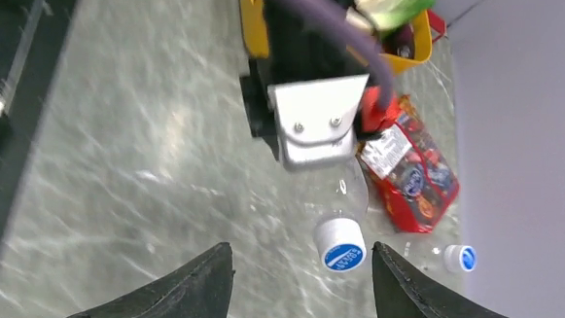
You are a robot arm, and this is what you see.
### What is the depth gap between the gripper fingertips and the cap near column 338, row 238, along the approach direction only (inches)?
About 1.9 in along the axis.

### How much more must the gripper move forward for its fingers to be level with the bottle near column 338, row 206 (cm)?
7.4 cm ahead.

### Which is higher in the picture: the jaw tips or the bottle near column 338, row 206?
The bottle near column 338, row 206 is higher in the picture.

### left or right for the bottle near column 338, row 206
Right, that's it.

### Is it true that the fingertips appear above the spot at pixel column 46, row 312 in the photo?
Yes.

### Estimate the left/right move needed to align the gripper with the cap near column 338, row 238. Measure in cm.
From here, 1.9 cm to the right.

